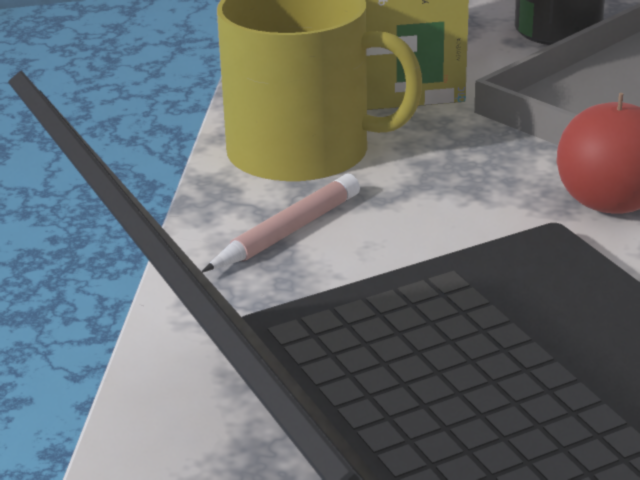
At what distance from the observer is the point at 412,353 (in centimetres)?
69.1

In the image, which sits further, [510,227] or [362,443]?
[510,227]

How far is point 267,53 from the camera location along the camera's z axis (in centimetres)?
82.9

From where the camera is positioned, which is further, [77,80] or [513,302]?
[77,80]

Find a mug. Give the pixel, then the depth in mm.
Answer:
[303, 86], 839 mm

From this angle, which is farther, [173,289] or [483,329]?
[483,329]

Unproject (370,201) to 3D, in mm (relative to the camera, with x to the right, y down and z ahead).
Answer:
(31, -23, 847)

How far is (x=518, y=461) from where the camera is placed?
61.8 cm

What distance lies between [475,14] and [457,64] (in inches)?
6.47

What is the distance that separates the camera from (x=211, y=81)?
10.251ft

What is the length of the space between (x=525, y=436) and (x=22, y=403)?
1.60m

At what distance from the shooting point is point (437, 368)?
26.73 inches

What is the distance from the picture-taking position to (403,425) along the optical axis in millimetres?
642

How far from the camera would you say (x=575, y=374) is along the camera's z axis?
674mm

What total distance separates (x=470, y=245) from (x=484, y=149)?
0.393 feet

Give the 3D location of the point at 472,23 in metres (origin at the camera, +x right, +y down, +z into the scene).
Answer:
(0.118, -0.167, 1.082)

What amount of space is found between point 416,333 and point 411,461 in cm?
9.9

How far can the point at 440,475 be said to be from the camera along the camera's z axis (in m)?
0.61
